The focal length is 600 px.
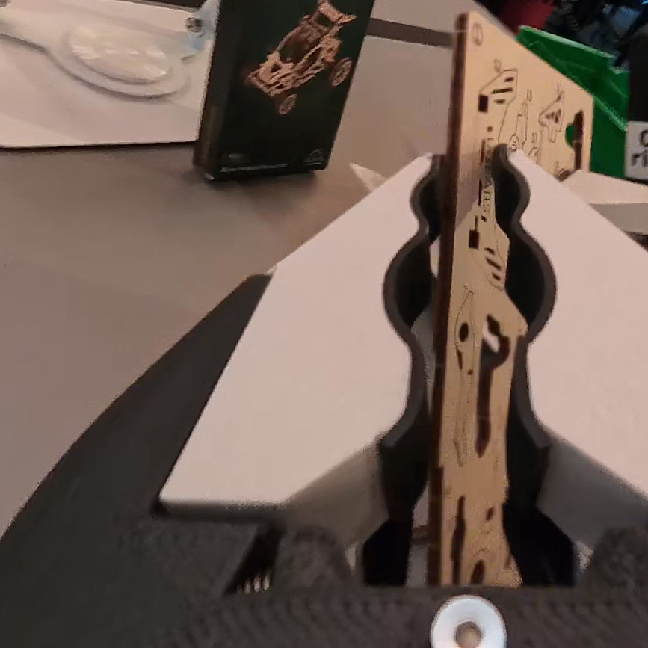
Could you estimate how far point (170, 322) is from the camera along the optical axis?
329mm

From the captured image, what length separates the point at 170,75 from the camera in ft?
1.472

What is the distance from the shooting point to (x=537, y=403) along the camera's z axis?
0.072 metres

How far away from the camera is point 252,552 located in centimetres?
6.8

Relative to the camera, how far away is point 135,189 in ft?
1.236

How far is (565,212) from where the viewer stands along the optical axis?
100mm

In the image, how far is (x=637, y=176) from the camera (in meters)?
0.278
